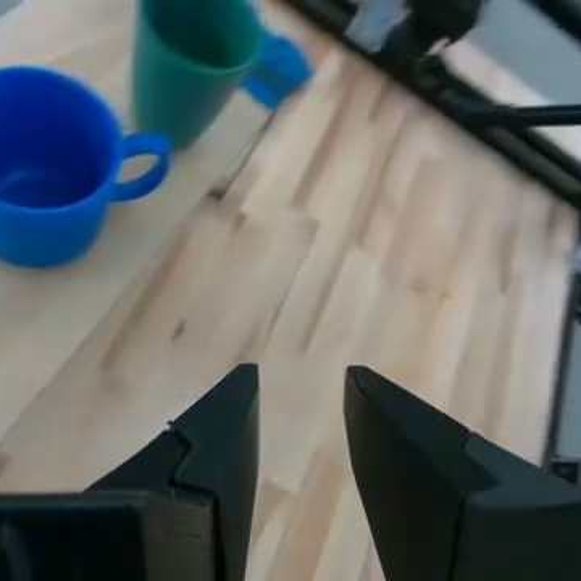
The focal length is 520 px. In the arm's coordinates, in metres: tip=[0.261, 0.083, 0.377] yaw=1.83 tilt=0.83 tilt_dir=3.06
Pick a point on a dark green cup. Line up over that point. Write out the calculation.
Dark green cup: pixel (196, 73)
Spot straight below the gripper: (113, 492)
Error right in the image ≈ 0.001 m
Error up in the image ≈ 0.233 m
Image right, in the arm's axes = (cos(yaw), sin(yaw)) = (cos(1.83), sin(1.83)) = (-0.256, 0.967)
Image up, in the arm's axes = (-sin(yaw), cos(yaw)) = (-0.967, -0.256)
Move = error right * image right + error up * image up = 0.001 * (-0.256, 0.967) + 0.233 * (-0.967, -0.256) = (-0.226, -0.059) m
Goal = tip + move = (0.261, 0.083) + (-0.226, -0.059) = (0.035, 0.024) m
Length of the move = sqrt((-0.226)^2 + (-0.059)^2) = 0.234 m
Lined up to begin with (within 0.02 m)? 0.234 >= 0.02, so no
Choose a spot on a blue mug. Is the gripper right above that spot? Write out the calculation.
Blue mug: pixel (34, 162)
Spot straight below the gripper: (113, 492)
Error right in the image ≈ -0.088 m
Error up in the image ≈ 0.182 m
Image right, in the arm's axes = (cos(yaw), sin(yaw)) = (cos(1.83), sin(1.83)) = (-0.256, 0.967)
Image up, in the arm's axes = (-sin(yaw), cos(yaw)) = (-0.967, -0.256)
Move = error right * image right + error up * image up = -0.088 * (-0.256, 0.967) + 0.182 * (-0.967, -0.256) = (-0.153, -0.132) m
Goal = tip + move = (0.261, 0.083) + (-0.153, -0.132) = (0.108, -0.049) m
Length of the move = sqrt((-0.153)^2 + (-0.132)^2) = 0.202 m
Lined up (within 0.02 m)? 0.202 >= 0.02, so no
